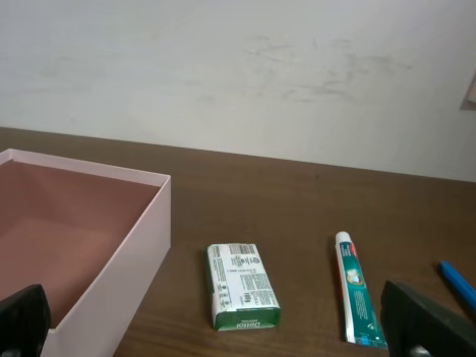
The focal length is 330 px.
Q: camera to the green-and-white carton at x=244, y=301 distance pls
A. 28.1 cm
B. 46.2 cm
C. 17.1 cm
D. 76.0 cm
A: A
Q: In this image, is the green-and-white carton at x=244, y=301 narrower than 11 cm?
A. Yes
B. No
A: A
